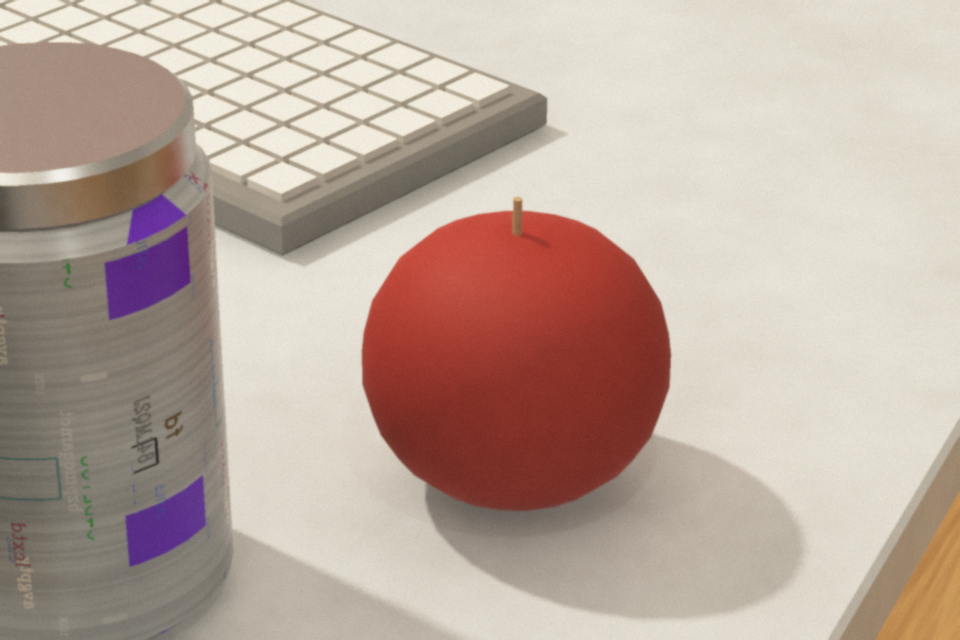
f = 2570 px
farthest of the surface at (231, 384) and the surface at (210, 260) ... The surface at (231, 384).
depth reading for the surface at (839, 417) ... 742 mm.
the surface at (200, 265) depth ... 613 mm.
